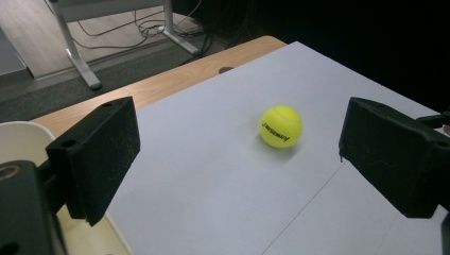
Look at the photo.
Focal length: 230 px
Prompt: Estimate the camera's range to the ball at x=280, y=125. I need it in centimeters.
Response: 33.6 cm

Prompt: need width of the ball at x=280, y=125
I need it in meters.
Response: 0.065 m

